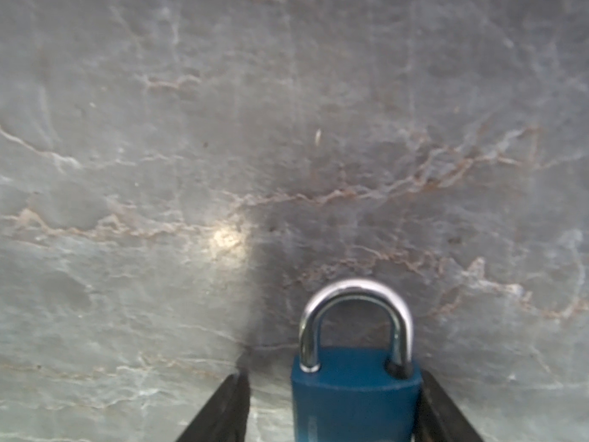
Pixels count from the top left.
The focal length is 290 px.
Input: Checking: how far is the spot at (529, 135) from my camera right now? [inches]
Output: 2.5 in
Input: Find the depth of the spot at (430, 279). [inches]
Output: 3.1 in
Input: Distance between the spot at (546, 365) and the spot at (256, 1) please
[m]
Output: 0.125 m
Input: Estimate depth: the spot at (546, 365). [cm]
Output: 8.3 cm
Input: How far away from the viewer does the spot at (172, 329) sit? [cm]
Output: 9.6 cm
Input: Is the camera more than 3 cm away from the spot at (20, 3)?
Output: yes
